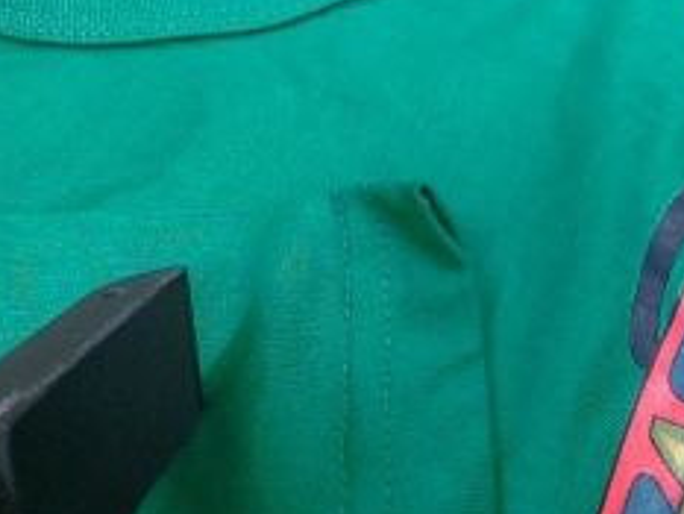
is the spot at <63, 201> more distant from the lens than the spot at <268, 371>
(yes/no)
=> Yes
How far is the spot at <221, 227> from the spot at <274, 136>?
=> Taking depth into account, the spot at <221, 227> and the spot at <274, 136> are 21 mm apart.
Is the spot at <239, 350> less than 200 mm out from the lens? (yes/no)
=> Yes
For the log: distance between the spot at <268, 371> and the spot at <239, 350>?
=> Taking depth into account, the spot at <268, 371> and the spot at <239, 350> are 6 mm apart.
What's the range from the camera to the spot at <274, 136>?
=> From where the picture was taken, the spot at <274, 136> is about 120 mm away.
Estimate the camera's range to the spot at <177, 180>.
=> The spot at <177, 180> lies at roughly 120 mm from the camera.
Find the depth of the spot at <206, 262>.
=> The estimated depth of the spot at <206, 262> from the camera is 101 mm.
From this vantage point, how far off is the spot at <221, 227>?
=> The distance between the lens and the spot at <221, 227> is 110 mm.
